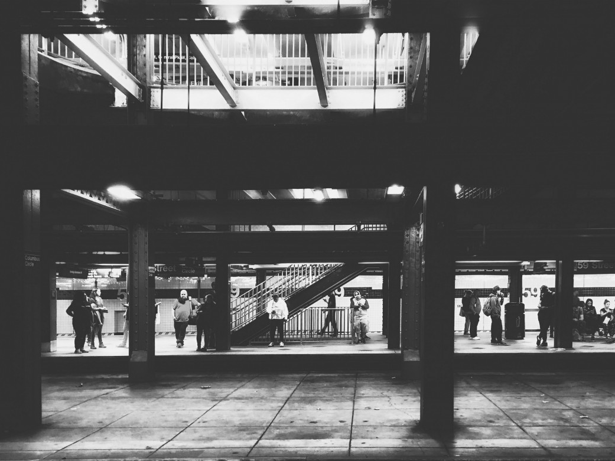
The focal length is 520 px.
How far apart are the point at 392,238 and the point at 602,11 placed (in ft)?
33.8

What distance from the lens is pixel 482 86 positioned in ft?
28.0

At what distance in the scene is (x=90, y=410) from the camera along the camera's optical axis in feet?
29.0

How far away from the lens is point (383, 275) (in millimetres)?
22854

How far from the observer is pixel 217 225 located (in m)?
17.3

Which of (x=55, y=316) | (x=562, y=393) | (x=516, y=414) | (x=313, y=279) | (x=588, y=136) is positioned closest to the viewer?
(x=588, y=136)

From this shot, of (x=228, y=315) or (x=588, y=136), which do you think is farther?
(x=228, y=315)

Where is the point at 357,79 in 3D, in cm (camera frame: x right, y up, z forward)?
(106, 321, 1103)

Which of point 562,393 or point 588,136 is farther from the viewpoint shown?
point 562,393

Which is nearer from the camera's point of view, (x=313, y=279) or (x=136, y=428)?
(x=136, y=428)

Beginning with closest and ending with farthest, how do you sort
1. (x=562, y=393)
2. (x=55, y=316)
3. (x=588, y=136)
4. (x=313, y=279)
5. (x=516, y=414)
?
1. (x=588, y=136)
2. (x=516, y=414)
3. (x=562, y=393)
4. (x=55, y=316)
5. (x=313, y=279)

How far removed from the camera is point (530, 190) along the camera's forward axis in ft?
42.3

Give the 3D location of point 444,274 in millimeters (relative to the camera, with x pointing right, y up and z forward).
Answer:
(1937, -626, 7335)

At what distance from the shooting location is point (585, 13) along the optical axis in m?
5.55

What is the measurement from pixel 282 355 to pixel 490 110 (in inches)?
309

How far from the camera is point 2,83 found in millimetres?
7327

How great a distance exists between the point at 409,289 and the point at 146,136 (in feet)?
24.0

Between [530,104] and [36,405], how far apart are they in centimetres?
950

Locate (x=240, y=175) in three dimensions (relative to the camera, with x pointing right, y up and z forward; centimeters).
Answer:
(-87, 72, 671)

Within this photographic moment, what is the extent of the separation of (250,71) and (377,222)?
4.63 m

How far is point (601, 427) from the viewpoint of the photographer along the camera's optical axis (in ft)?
24.1

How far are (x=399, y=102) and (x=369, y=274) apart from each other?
1496 cm

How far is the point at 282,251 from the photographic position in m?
16.4
